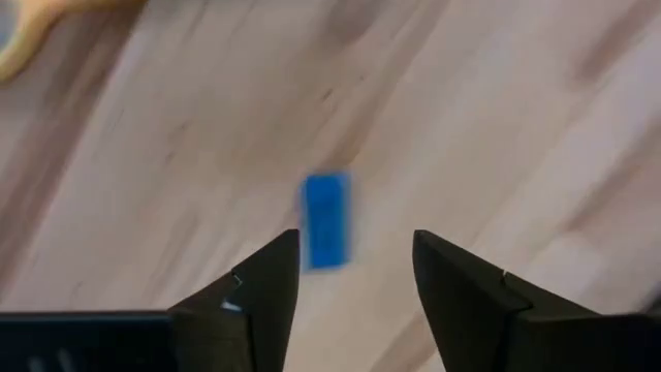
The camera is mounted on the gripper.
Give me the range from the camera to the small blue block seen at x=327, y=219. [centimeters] Roughly 16.2 centimeters.
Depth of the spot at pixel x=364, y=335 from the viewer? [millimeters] About 188 millimeters.
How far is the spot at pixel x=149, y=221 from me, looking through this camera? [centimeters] That's 14.9 centimeters.
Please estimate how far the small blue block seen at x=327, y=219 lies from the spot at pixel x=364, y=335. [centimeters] ~7.6 centimeters
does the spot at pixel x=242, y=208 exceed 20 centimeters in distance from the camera no
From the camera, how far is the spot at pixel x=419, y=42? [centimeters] The camera is 14.2 centimeters from the spot at pixel x=419, y=42.
